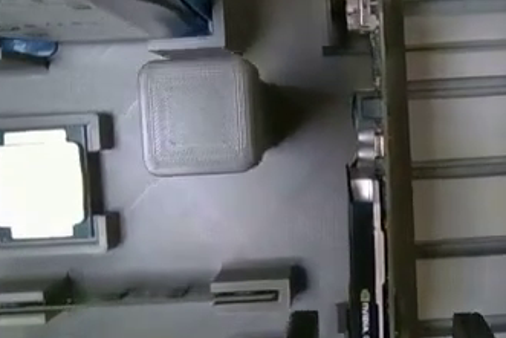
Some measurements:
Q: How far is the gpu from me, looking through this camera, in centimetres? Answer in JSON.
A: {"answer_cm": 21.5}
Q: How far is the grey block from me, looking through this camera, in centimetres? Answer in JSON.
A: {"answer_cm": 14.8}
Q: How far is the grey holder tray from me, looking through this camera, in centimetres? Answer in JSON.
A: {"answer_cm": 28.8}
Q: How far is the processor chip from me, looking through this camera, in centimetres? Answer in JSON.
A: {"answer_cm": 27.3}
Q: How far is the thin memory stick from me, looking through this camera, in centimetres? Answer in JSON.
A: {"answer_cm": 28.5}
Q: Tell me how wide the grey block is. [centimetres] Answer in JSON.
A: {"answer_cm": 3.0}
